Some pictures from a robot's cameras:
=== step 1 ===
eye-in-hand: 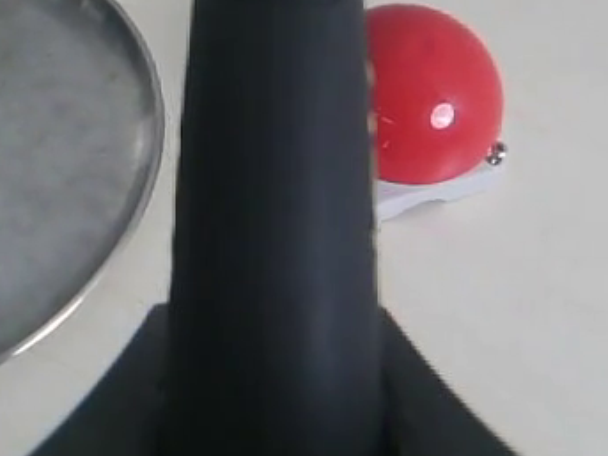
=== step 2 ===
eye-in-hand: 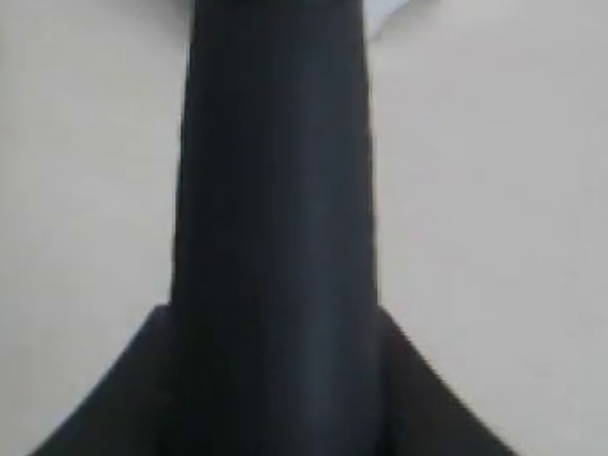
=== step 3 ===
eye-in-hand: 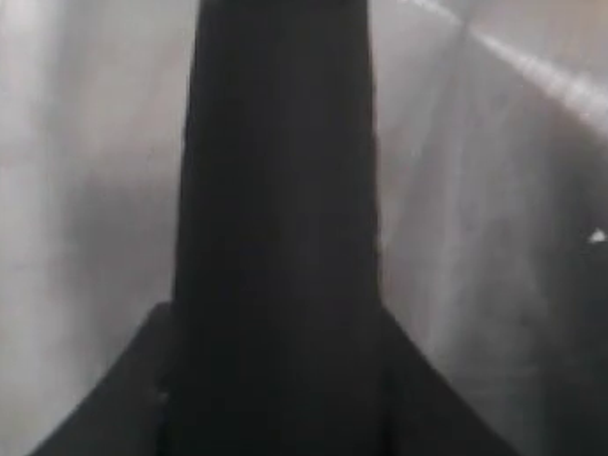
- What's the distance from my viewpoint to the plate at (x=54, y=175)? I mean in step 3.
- approximately 0.205 metres
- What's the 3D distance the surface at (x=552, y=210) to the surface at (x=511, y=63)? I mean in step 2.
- approximately 0.046 metres
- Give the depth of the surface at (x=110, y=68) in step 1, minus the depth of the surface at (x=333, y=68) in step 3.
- 0.343 metres
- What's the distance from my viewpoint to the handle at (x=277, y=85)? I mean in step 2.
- approximately 0.082 metres
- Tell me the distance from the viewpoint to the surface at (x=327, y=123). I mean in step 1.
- approximately 0.084 metres
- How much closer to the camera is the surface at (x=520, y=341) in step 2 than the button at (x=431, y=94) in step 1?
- 0.150 metres
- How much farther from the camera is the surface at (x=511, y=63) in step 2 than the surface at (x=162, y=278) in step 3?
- 0.058 metres
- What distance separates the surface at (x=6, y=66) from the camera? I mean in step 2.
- approximately 0.264 metres
